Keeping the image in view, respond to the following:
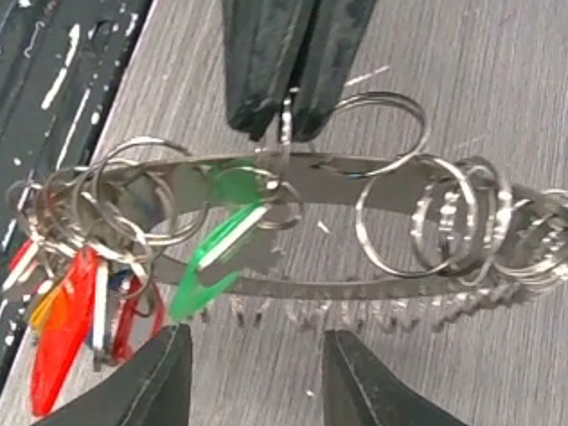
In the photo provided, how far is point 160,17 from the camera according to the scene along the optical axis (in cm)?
36.9

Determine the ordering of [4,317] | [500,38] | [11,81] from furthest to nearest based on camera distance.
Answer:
[500,38] → [11,81] → [4,317]

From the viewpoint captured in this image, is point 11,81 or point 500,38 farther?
point 500,38

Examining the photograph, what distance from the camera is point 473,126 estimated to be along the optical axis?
0.37m

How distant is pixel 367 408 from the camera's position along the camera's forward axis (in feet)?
0.32

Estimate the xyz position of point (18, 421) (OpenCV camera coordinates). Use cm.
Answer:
(-11.2, 8.8, 28.9)

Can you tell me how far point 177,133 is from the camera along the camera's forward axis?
13.64 inches

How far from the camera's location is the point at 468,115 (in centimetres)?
37.2

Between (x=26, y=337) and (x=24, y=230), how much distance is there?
50 mm

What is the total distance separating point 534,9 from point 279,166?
0.32 metres

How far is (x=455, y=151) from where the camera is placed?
36.4cm

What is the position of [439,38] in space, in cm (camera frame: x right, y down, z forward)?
(8.3, -9.3, 38.7)

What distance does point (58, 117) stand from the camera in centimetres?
34.1

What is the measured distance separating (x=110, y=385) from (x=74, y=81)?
0.27 meters

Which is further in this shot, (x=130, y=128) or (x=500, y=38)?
(x=500, y=38)

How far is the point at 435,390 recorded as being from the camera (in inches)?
12.51

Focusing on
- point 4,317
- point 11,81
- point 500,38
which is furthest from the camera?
point 500,38

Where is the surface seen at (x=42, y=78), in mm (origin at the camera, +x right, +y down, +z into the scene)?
(-118, -66, 347)

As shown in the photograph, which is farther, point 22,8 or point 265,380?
point 22,8

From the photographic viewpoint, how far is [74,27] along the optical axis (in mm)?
359

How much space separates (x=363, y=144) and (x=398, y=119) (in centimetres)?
2.4

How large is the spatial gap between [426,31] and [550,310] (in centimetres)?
16.0

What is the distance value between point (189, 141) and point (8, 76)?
9.4 cm
